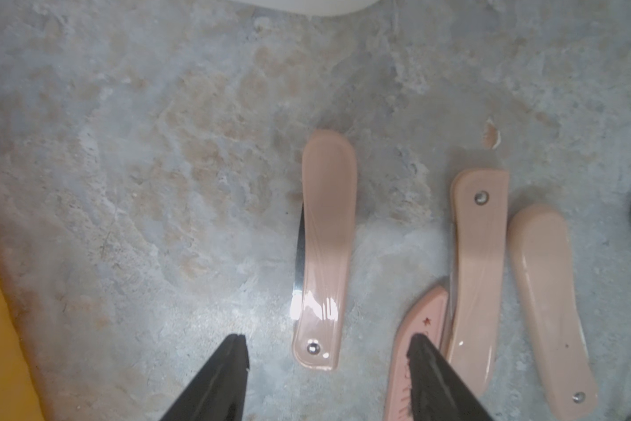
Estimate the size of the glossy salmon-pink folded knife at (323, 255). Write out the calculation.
Physical size ≈ 10.2 cm
Edge pixels: (315, 369), (333, 131)
Size in the image = √((333 - 315)² + (369 - 131)²) = 239 px
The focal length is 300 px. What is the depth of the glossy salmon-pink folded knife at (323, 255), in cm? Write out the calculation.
Depth = focal length × physical size / size in the image = 300 × 10.2 / 239 = 12.8 cm
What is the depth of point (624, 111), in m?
0.126
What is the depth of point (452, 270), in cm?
13.4
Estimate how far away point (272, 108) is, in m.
0.127
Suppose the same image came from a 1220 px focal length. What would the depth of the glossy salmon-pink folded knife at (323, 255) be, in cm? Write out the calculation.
Depth = focal length × physical size / size in the image = 1220 × 10.2 / 239 = 52.1 cm
